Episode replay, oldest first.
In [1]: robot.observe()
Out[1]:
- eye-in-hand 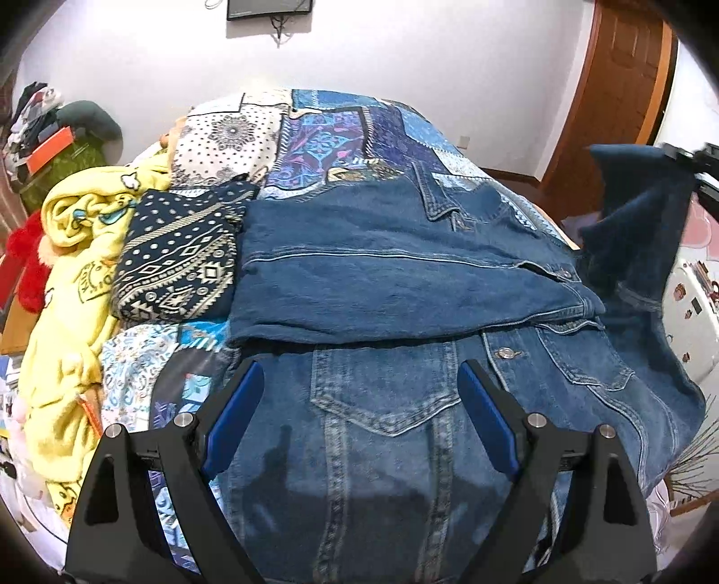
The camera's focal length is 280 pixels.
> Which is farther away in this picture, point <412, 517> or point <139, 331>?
point <139, 331>
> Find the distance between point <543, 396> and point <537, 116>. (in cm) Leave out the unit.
218.7
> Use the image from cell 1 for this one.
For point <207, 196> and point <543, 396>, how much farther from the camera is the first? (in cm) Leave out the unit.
22.7
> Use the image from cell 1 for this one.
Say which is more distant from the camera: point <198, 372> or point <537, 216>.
point <537, 216>
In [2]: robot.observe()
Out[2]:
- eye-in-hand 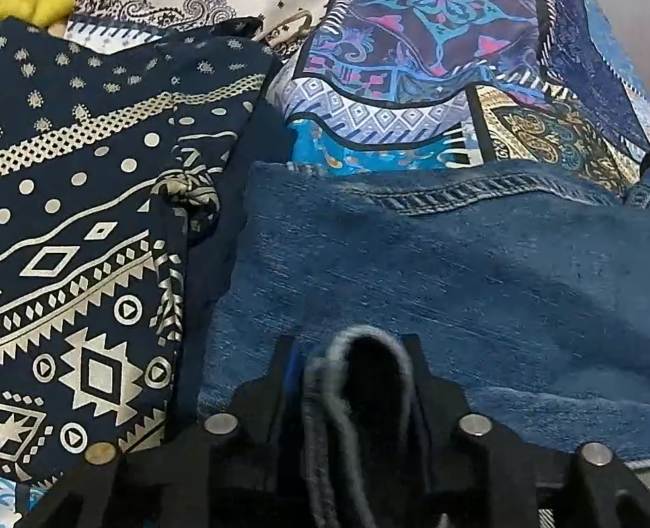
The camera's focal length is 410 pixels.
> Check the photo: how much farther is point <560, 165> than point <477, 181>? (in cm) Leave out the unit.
4.0
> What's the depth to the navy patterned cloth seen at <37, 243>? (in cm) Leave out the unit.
14.0
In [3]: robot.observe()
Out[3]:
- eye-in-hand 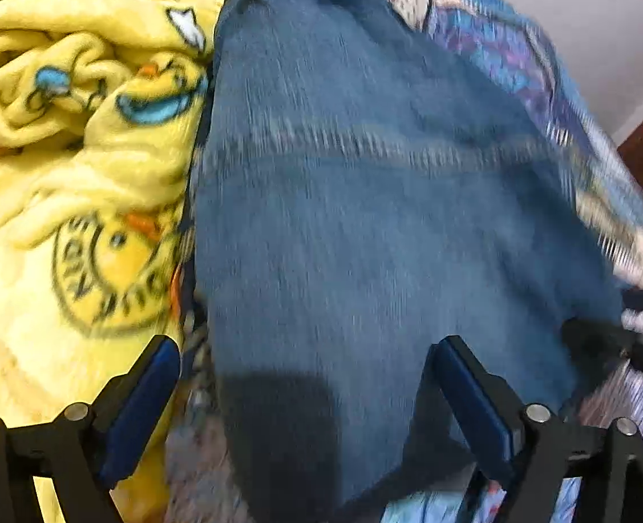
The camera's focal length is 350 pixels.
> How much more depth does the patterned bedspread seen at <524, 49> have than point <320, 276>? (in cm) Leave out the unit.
28.9
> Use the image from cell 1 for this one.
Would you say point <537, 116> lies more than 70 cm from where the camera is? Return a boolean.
true
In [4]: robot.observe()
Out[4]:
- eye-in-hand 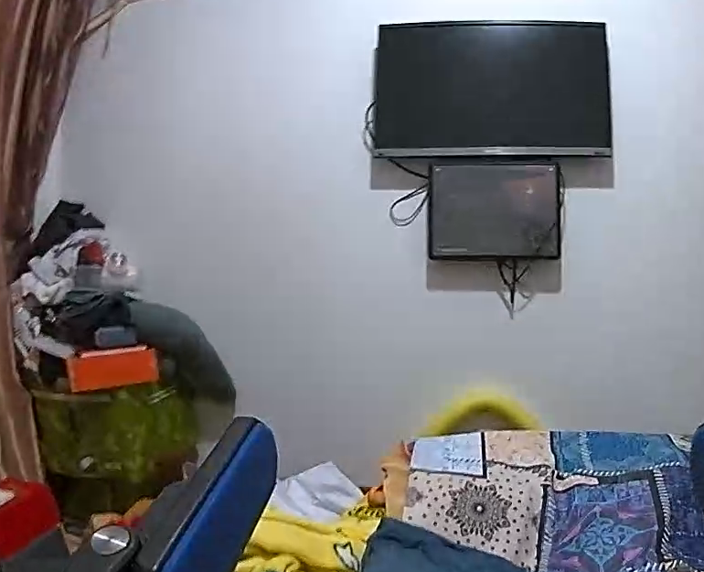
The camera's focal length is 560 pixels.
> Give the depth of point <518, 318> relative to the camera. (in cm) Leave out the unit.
165.3
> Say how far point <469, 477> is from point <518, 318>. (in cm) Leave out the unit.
88.5
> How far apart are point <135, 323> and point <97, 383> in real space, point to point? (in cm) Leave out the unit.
21.7
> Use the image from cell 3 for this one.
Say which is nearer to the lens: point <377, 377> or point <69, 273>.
point <377, 377>
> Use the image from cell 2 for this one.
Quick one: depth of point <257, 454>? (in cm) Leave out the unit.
7.5
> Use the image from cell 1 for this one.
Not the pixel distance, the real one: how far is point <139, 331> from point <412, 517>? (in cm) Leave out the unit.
32.4
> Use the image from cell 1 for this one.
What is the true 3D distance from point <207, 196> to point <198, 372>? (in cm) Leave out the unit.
30.7
